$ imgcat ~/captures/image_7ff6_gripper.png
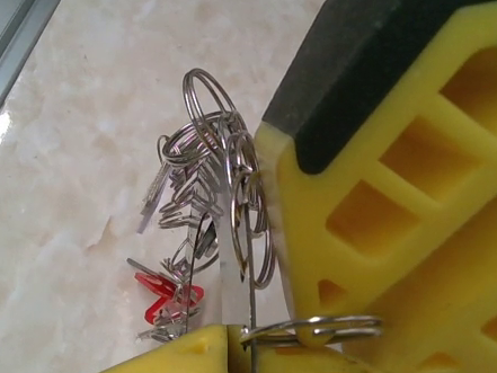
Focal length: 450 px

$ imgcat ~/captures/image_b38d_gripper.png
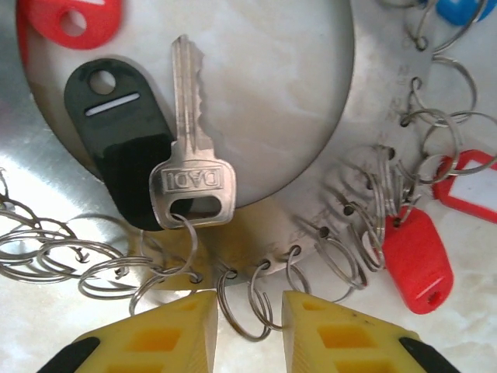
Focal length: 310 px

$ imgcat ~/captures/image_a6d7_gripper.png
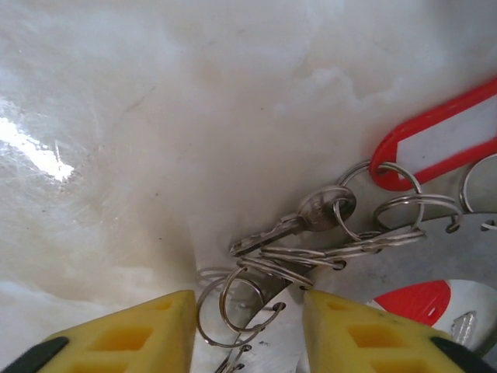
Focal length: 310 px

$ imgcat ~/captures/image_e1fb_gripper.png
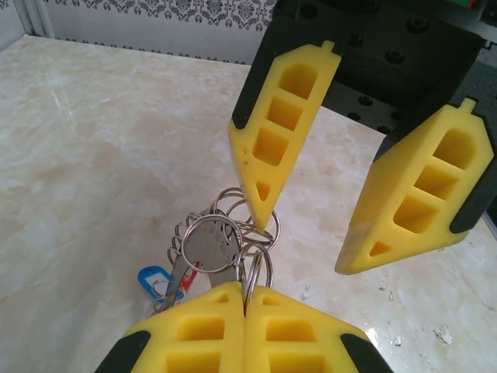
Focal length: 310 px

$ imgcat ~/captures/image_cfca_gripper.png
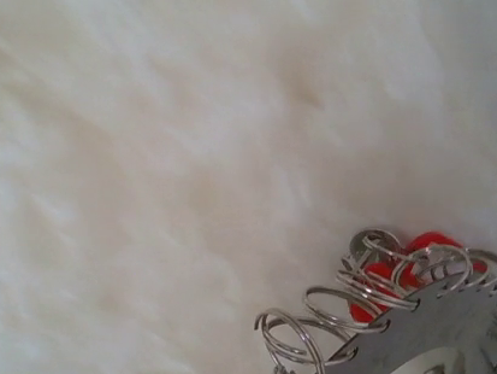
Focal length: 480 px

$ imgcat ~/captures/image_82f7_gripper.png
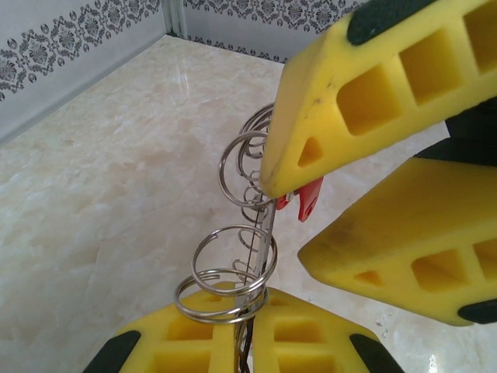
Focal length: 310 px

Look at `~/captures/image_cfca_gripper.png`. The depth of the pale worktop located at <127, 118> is 15.0 cm.
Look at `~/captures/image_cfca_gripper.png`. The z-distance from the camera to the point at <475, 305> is 16.4 cm.
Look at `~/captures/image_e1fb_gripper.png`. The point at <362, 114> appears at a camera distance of 14.5 cm.
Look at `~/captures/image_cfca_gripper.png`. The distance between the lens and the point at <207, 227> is 16.0 cm.
